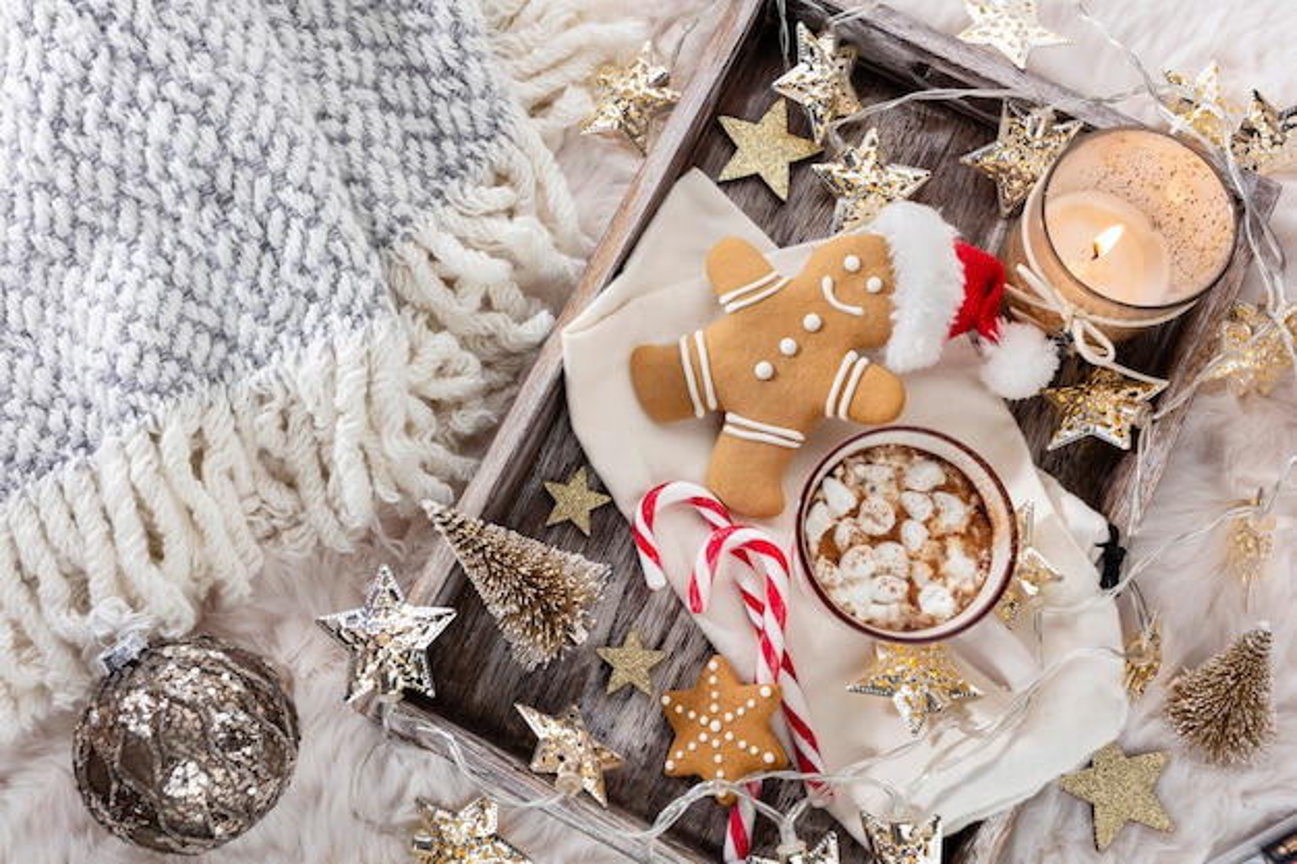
Operator: Need to know how long the red santa hat is before moving on.
A. 2.6 cm
B. 4.8 cm
C. 8.7 cm
Robot: C
Operator: The red striped candy cane at pixel (765, 622) less wide than 8 cm?
A. No
B. Yes
Robot: B
Operator: Grasp planning: width of the glitter ball ornament at pixel (185, 744)?
A. 3.2 cm
B. 8.4 cm
C. 2.0 cm
D. 5.2 cm
Robot: B
Operator: Tell me how far into the scene the glitter ball ornament at pixel (185, 744) sits, measured from the camera.
A. 69.1 cm
B. 151.2 cm
C. 330.6 cm
Robot: A
Operator: Ignore everything else; how wide is the gingerbread man cookie at pixel (825, 342)?
A. 8.2 cm
B. 16.2 cm
C. 4.2 cm
D. 2.1 cm
Robot: A
Operator: How far is it from the red santa hat at pixel (956, 303) over to the red striped candy cane at pixel (765, 622)?
A. 13.7 cm
B. 8.9 cm
Robot: A
